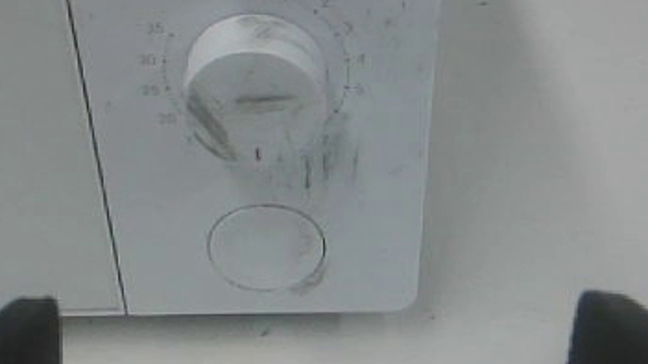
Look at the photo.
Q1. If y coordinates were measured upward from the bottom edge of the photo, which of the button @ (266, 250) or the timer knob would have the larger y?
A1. the timer knob

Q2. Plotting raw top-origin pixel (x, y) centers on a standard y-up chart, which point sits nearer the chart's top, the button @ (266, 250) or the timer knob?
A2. the button

